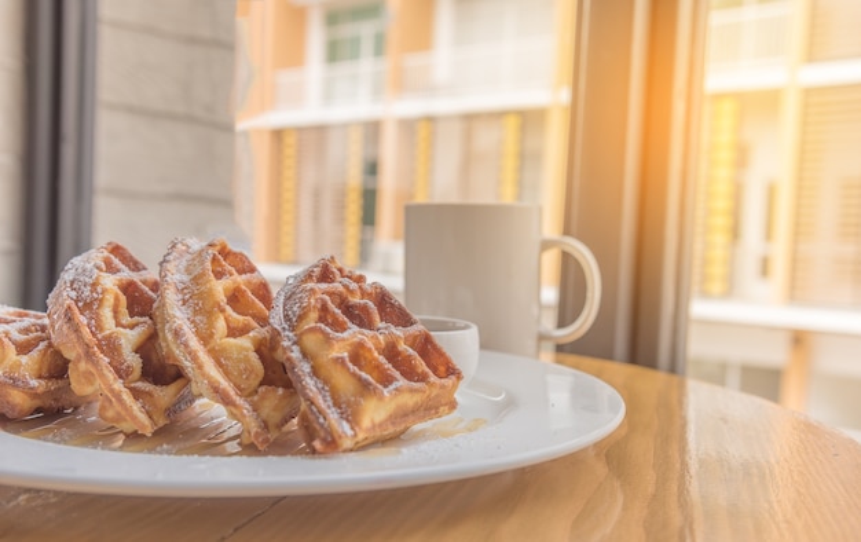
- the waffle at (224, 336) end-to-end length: 0.098 metres
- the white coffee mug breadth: 0.080 metres
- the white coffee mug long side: 0.131 metres
